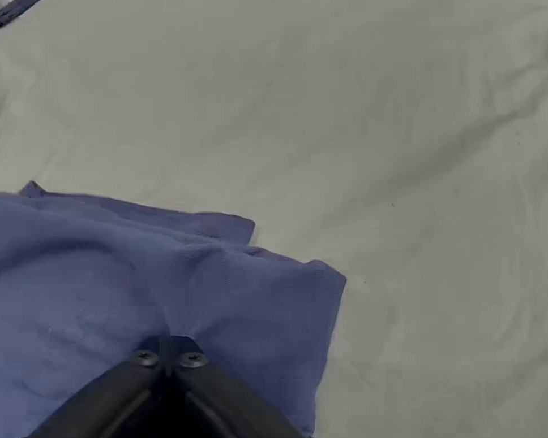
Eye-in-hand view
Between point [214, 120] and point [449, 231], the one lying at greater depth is point [214, 120].
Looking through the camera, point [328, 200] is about 15.5 cm away.
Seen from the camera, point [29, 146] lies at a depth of 21.6 cm.
